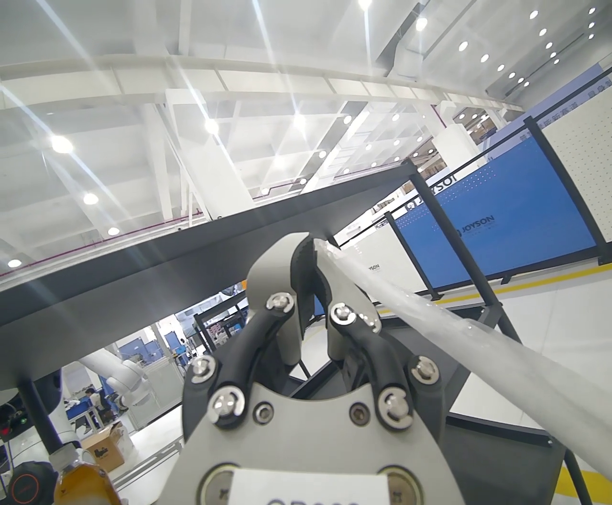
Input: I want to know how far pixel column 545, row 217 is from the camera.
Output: 1.64 m
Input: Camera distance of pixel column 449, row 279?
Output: 2.42 m
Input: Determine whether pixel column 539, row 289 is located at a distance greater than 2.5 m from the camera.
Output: no
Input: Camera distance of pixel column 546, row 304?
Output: 1.45 m
